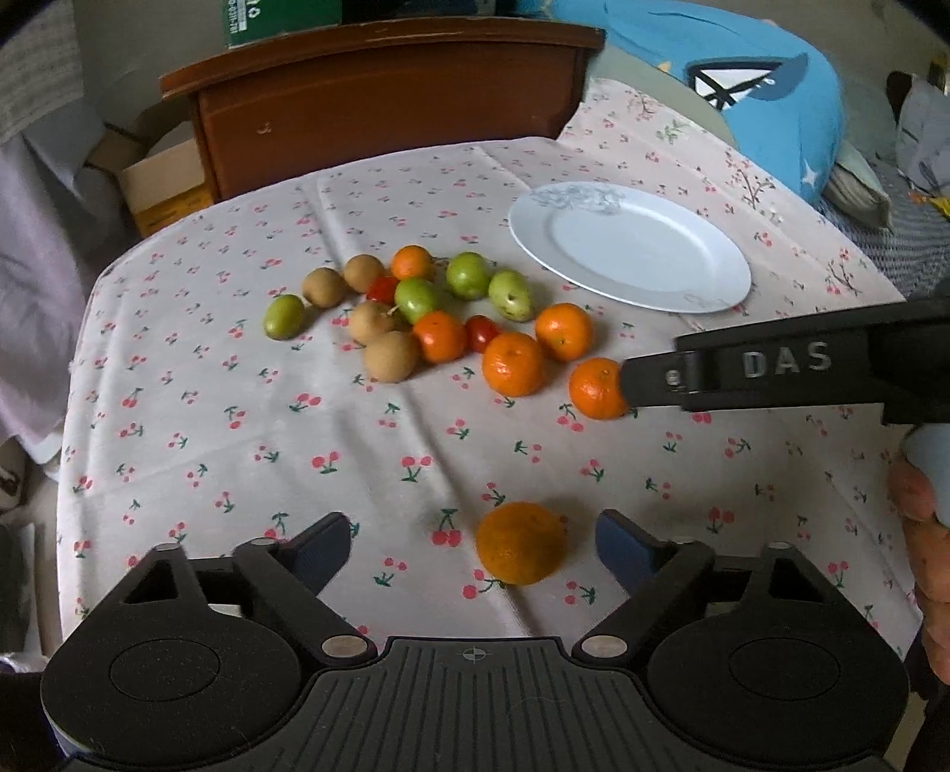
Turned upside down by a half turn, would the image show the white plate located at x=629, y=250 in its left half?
yes
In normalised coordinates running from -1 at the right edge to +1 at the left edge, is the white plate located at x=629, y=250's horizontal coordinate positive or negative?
negative
